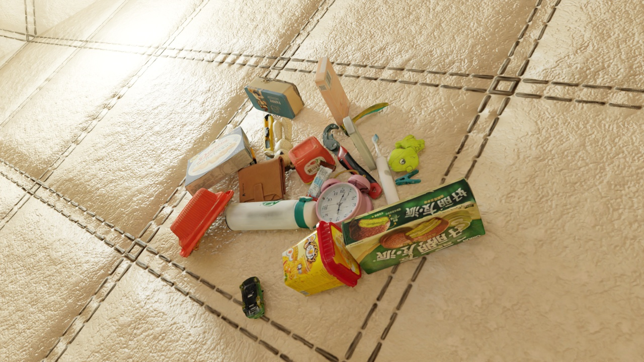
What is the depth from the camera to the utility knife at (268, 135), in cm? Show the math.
Edges: (269, 113), (269, 157)
Real span across the line of sight: about 12.0 cm
Span in the image = 157 - 113 = 44 px
Focal length: about 460 px
Distance from the camera = focal length * real span / span in the image = 460 * 12.0 / 44 = 125.5 cm
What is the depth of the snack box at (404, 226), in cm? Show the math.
Edges: (348, 250), (477, 205)
Real span across the line of sight: about 25.0 cm
Span in the image = sqrt((477 - 348)^2 + (250 - 205)^2) = 137 px
Distance from the camera = focal length * real span / span in the image = 460 * 25.0 / 137 = 83.9 cm
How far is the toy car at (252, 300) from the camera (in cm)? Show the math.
Edges: (249, 277), (255, 318)
Real span across the line of sight: about 8.6 cm
Span in the image = sqrt((255 - 249)^2 + (318 - 277)^2) = 41 px
Distance from the camera = focal length * real span / span in the image = 460 * 8.6 / 41 = 96.5 cm
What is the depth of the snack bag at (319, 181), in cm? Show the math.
Edges: (328, 163), (313, 198)
Real span across the line of sight: about 8.6 cm
Span in the image = sqrt((328 - 313)^2 + (198 - 163)^2) = 38 px
Distance from the camera = focal length * real span / span in the image = 460 * 8.6 / 38 = 104.1 cm
